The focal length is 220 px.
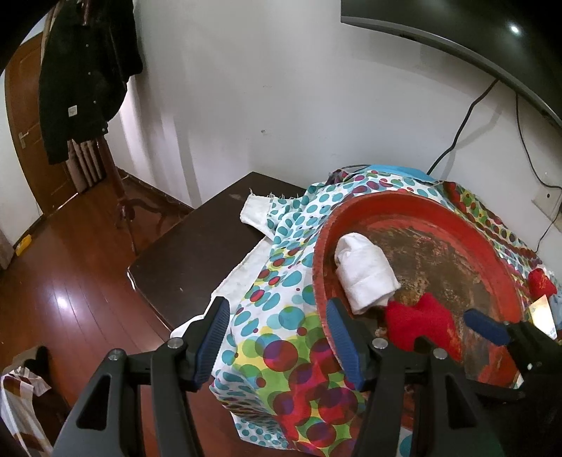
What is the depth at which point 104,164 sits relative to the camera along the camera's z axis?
2.477ft

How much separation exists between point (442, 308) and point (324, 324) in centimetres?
12.2

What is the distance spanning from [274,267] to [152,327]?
2.577 ft

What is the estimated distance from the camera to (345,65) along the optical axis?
0.33m

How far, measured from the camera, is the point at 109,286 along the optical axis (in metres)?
0.89

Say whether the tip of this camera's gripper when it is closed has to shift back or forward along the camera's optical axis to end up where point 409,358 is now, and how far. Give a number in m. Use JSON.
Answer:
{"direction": "back", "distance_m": 0.065}

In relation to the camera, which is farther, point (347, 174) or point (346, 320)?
point (347, 174)

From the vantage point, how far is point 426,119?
0.31 meters

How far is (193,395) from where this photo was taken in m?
0.63

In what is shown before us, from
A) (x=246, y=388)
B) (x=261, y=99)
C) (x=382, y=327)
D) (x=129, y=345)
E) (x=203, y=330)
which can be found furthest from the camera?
(x=129, y=345)

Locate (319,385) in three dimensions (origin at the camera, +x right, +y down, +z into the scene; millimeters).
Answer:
(35, 119, 150)

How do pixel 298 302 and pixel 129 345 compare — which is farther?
pixel 129 345

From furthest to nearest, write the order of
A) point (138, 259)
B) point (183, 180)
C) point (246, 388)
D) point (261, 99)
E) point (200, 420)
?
point (183, 180) > point (200, 420) > point (261, 99) > point (138, 259) > point (246, 388)

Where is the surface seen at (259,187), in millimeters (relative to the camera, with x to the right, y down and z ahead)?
(-53, -159, 611)

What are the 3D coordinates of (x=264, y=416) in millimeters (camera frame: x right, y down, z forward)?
(-24, 333, 316)

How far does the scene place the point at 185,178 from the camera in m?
0.99

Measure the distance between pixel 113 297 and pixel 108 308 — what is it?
66mm

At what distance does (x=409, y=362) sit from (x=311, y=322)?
13.3cm

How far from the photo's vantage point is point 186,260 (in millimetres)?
424

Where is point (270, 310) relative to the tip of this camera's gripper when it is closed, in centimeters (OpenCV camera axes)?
(-0.6, 3.1, 7.3)

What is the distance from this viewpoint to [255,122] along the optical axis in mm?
564

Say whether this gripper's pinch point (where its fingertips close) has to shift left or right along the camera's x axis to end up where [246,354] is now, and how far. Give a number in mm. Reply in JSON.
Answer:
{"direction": "left", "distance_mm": 27}

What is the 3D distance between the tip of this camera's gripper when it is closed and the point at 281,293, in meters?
0.09

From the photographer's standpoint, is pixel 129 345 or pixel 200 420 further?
pixel 129 345

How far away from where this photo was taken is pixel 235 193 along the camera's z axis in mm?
587

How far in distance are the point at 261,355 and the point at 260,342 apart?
0.01 meters

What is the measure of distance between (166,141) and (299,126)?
750 mm
